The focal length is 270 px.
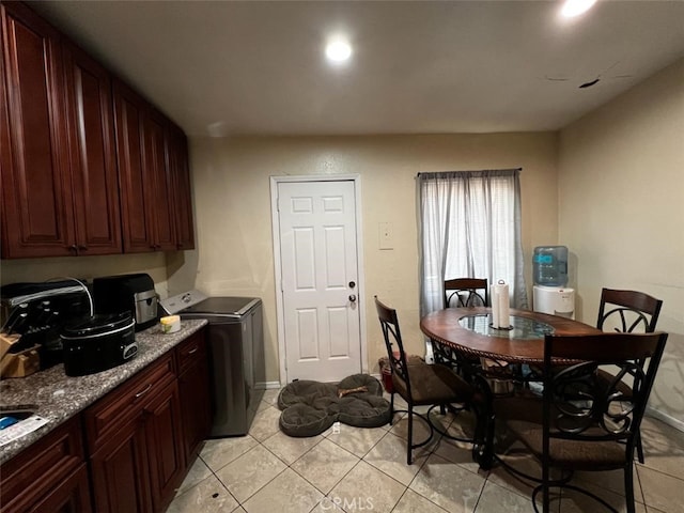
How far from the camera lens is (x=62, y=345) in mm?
1151

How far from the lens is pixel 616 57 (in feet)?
5.45

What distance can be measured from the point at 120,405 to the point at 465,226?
2.82 meters

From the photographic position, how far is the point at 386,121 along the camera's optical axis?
2.39 m

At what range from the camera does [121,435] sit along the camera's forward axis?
3.71ft

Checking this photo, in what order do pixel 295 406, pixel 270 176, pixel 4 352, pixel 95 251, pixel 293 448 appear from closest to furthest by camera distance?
1. pixel 4 352
2. pixel 95 251
3. pixel 293 448
4. pixel 295 406
5. pixel 270 176

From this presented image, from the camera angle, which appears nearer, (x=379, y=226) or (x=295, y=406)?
(x=295, y=406)

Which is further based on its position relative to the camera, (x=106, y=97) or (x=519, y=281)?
(x=519, y=281)

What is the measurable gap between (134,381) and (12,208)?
836 mm

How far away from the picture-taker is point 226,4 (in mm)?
1202

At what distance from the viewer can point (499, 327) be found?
5.79 ft

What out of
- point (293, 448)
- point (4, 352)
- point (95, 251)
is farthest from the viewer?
point (293, 448)

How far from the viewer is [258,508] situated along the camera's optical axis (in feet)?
4.74

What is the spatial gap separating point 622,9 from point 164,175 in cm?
291

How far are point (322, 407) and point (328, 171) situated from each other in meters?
2.12

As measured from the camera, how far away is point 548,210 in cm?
280

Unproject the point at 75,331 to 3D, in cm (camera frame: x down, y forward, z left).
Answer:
(31, 112, 110)

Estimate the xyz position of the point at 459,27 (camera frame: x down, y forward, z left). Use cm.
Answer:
(-116, 137, -59)

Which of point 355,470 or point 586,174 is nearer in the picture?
point 355,470

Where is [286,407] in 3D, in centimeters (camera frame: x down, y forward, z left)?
(127, 228, 46)

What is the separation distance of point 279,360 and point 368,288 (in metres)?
1.14

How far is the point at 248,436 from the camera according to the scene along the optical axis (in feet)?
6.52

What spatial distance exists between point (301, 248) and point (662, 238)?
9.02ft
